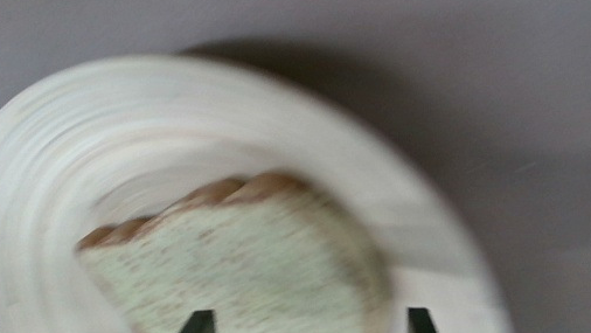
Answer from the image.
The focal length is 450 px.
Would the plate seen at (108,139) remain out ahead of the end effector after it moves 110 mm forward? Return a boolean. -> False
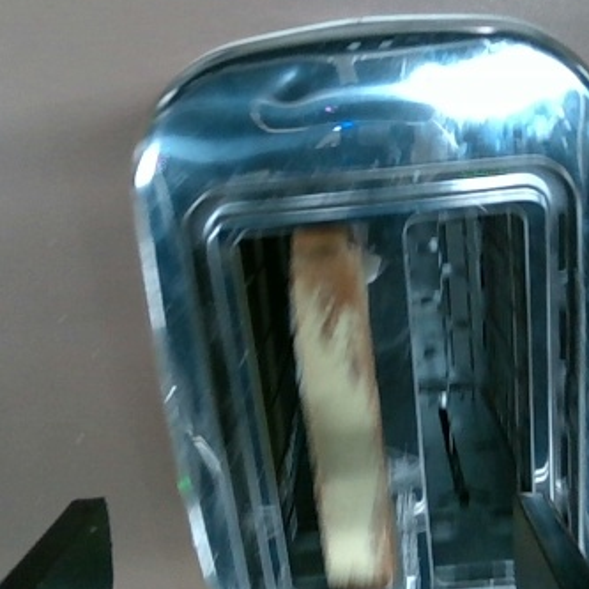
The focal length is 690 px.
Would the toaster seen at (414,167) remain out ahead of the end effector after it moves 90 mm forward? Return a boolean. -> False
